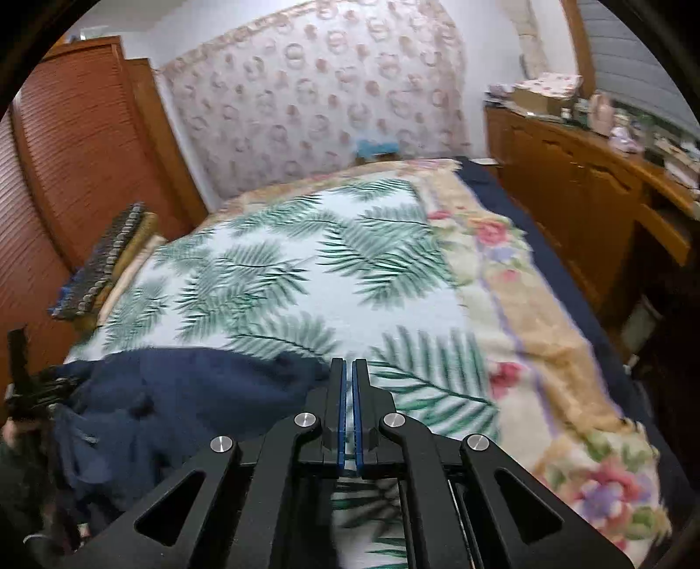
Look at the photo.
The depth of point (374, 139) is 1.91 meters.
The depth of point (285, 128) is 1.88 meters.
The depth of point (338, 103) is 1.72 meters.
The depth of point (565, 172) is 0.95 meters.
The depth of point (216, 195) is 2.33 meters.
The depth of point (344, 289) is 0.28 meters.
